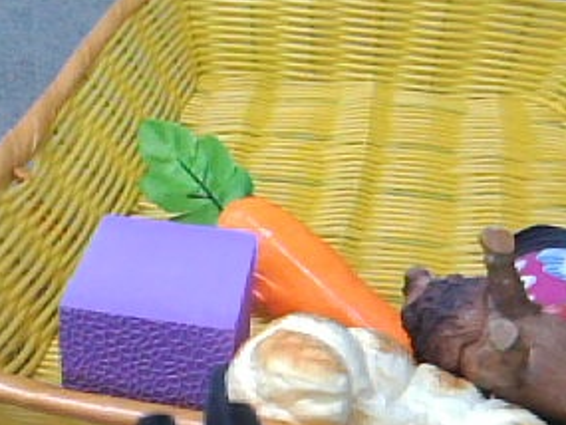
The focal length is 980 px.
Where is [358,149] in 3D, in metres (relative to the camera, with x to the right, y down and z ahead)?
(0.042, -0.035, 0.552)

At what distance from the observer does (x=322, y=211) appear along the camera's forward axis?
50.1 cm

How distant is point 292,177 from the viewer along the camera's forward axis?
0.526 meters

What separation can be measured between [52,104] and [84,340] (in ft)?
0.579

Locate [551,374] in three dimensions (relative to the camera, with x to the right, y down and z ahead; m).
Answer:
(0.083, 0.051, 0.318)

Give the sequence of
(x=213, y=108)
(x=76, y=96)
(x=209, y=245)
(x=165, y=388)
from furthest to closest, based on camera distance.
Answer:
(x=213, y=108) → (x=76, y=96) → (x=209, y=245) → (x=165, y=388)

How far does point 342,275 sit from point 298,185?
0.130m

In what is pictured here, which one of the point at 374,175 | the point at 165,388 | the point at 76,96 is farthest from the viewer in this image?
the point at 374,175

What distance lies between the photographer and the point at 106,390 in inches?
13.04

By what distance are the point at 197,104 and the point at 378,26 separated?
0.120 metres

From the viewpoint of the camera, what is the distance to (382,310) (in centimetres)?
38.2

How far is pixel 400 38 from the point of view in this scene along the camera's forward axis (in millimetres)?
605

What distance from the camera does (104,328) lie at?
12.57 inches

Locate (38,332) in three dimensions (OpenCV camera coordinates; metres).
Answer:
(-0.100, 0.049, 0.392)

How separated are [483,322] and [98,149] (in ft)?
0.773

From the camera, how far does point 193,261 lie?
1.123 ft

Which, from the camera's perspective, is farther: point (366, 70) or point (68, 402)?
point (366, 70)

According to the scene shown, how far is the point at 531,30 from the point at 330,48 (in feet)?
0.382

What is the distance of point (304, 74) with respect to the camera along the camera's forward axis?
619 millimetres

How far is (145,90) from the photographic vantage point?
0.543m

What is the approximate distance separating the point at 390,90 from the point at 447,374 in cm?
31.1

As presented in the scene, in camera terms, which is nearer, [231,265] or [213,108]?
[231,265]
